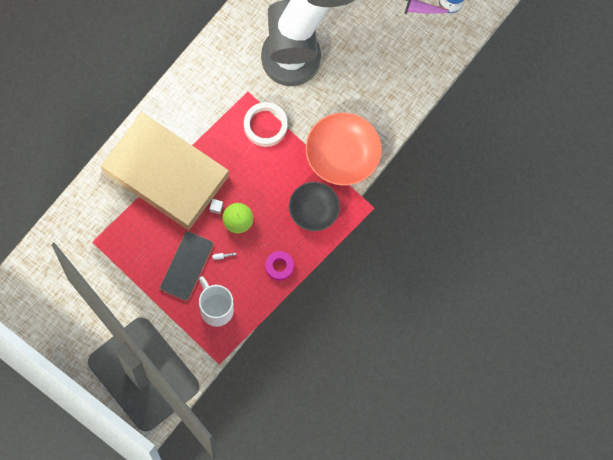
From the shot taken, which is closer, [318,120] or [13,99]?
[318,120]

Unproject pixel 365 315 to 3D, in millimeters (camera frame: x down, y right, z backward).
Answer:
(227, 158, -4536)

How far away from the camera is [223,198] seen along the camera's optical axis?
12.913 feet

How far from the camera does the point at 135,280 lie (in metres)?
3.880

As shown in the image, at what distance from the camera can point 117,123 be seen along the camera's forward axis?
4.654m

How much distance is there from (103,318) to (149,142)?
48.4 centimetres

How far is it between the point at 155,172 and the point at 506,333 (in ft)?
3.800

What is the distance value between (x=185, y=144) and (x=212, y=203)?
5.91 inches

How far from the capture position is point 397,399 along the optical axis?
4481 mm

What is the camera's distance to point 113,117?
4658 mm

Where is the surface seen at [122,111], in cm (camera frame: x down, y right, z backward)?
(-32.4, -50.4, -466.3)

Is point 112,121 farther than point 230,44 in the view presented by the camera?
Yes

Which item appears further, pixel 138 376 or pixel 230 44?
pixel 230 44

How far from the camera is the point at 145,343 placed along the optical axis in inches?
150.96

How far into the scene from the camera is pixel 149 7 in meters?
4.743

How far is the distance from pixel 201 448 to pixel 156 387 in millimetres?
777

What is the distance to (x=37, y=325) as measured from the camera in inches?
151.51
